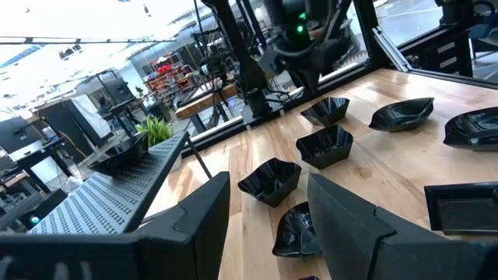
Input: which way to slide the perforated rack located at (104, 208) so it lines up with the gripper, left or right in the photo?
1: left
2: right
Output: 2
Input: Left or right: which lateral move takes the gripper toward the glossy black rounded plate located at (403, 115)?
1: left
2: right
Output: 2
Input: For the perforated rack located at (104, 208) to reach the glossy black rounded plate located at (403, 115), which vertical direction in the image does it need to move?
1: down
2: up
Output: 2
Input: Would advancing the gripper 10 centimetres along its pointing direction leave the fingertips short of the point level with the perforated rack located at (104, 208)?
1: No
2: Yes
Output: 2
